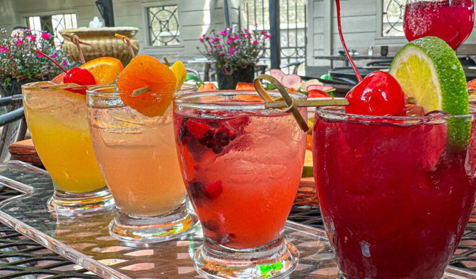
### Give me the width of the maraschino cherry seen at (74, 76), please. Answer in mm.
roughly 18 mm

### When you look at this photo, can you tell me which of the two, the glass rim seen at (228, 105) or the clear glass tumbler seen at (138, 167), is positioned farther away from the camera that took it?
the clear glass tumbler

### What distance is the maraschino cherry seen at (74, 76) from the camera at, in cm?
roughly 50.0 cm

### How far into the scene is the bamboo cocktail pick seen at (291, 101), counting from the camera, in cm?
roughly 35.7 cm

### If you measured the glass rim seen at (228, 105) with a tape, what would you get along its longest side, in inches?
roughly 2.8 in

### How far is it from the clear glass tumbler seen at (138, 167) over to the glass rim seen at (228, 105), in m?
roughly 0.104 m

